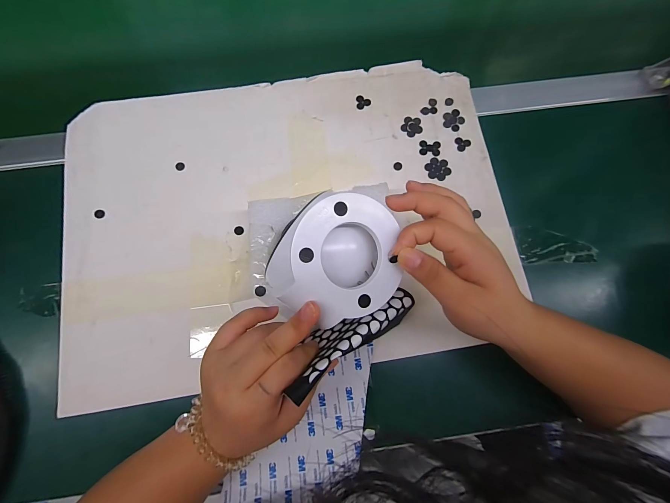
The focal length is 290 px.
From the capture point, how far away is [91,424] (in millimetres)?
292

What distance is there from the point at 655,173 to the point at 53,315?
0.721 m

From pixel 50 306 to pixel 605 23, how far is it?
1.915 meters

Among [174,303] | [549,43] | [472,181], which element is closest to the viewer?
[174,303]

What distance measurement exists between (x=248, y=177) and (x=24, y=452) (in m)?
0.349

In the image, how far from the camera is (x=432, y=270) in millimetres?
201

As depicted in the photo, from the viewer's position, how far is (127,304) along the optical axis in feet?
1.014

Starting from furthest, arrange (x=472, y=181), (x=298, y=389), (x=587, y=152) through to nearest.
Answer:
(x=587, y=152)
(x=472, y=181)
(x=298, y=389)

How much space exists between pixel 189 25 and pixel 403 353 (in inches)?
59.60

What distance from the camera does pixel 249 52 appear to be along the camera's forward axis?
1.280m

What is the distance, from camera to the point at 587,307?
32.4cm

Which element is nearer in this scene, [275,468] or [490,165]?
[275,468]

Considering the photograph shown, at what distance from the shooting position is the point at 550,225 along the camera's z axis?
0.342 metres

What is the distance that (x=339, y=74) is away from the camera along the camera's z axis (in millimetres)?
370

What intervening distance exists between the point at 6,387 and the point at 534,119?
66.3 centimetres

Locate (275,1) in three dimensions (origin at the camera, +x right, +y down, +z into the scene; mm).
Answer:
(-222, -926, 1091)

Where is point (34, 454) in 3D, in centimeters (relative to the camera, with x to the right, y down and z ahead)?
(-29.0, 19.5, 28.4)

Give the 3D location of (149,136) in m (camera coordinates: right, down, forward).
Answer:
(-0.221, -0.137, 0.352)

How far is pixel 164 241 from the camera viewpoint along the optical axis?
329 millimetres

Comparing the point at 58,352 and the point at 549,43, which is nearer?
the point at 58,352

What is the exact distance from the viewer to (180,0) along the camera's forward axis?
3.659 ft

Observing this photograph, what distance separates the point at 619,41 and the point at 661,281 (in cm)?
140.9

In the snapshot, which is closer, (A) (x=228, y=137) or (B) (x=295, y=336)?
(B) (x=295, y=336)
